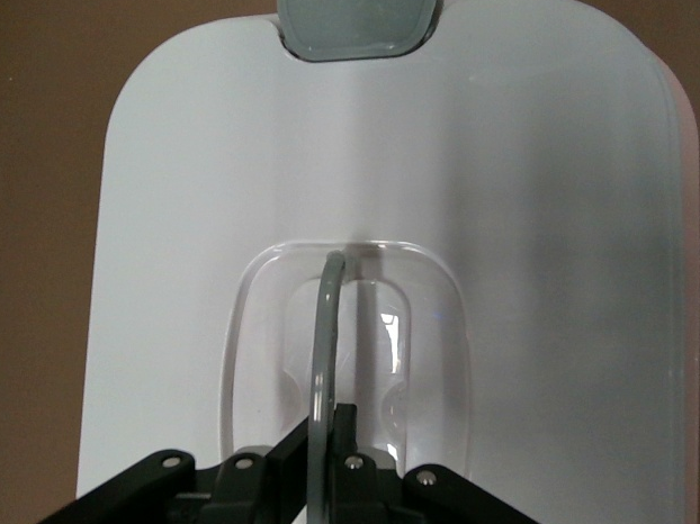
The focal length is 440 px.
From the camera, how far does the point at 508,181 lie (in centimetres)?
19.6

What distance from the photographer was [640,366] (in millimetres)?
178

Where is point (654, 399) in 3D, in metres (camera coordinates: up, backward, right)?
(-0.057, -0.176, 0.125)

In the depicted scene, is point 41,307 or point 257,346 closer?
point 257,346

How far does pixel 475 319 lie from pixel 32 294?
378mm

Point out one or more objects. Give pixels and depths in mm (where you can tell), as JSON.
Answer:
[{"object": "thin bail", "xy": [323, 352], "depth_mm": 152}, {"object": "clear recessed handle", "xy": [350, 330]}]

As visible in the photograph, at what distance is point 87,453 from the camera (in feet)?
0.721

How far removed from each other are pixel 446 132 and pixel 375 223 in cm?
5.4

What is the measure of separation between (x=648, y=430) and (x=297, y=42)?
0.238m

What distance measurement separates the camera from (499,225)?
7.68 inches

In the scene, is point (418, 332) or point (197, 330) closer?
point (418, 332)

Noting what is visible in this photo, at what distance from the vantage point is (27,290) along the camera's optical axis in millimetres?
377

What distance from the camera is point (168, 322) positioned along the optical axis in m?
0.227

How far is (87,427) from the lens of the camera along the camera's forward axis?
22.2 centimetres

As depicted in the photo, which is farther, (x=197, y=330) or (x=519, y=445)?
(x=197, y=330)

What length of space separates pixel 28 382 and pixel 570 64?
0.458 m

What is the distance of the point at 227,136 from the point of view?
0.765 ft

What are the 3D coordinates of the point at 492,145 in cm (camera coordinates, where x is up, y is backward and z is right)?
(5.3, -19.9, 6.5)
